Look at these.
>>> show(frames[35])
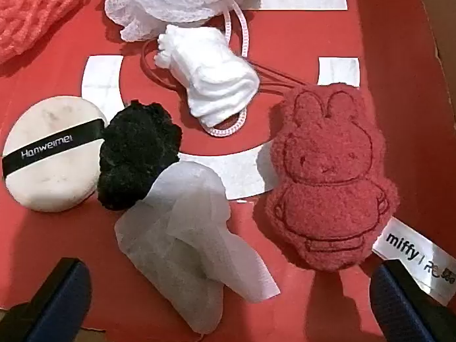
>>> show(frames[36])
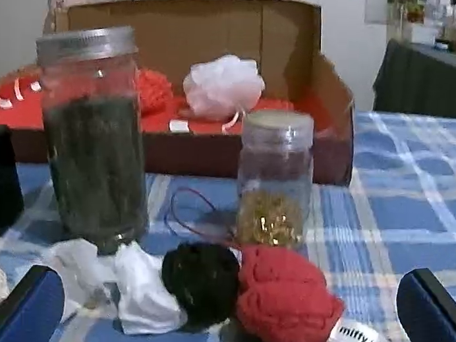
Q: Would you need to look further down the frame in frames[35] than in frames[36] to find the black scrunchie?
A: No.
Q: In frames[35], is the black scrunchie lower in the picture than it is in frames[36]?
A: No.
